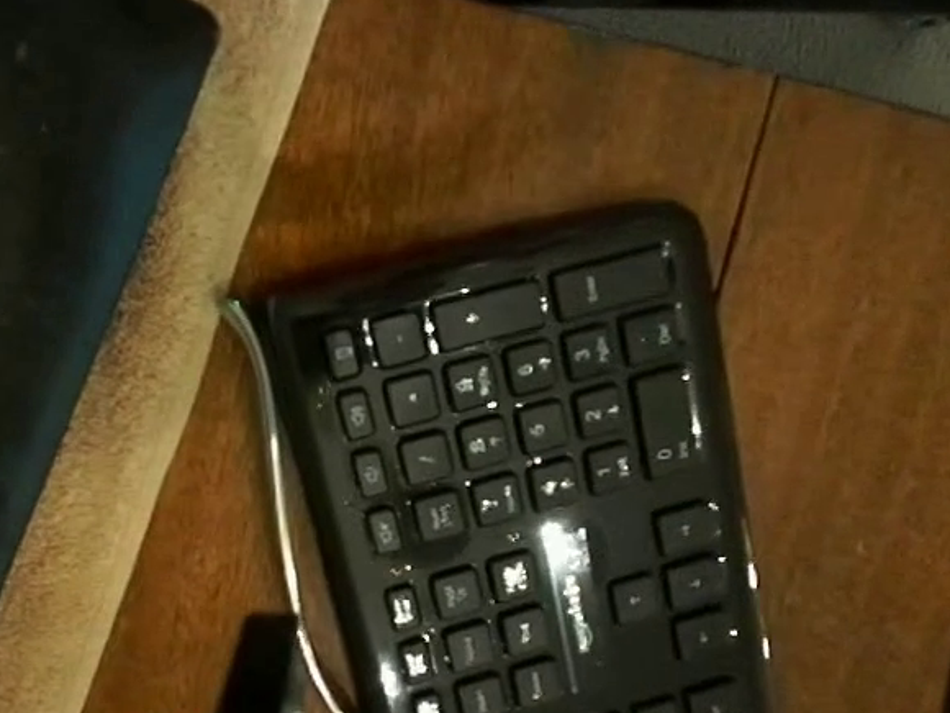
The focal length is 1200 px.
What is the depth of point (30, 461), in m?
0.362
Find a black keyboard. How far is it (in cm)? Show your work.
Location: (495, 379)
Endpoints: (338, 613), (747, 555)
Size in the image = sqrt((747 - 338)^2 + (613 - 555)^2) = 413 px
Physical size: about 13.7 cm
Depth = focal length * physical size / size in the image = 1200 * 13.7 / 413 = 39.8 cm
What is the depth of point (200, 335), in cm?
37.1
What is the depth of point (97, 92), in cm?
33.4
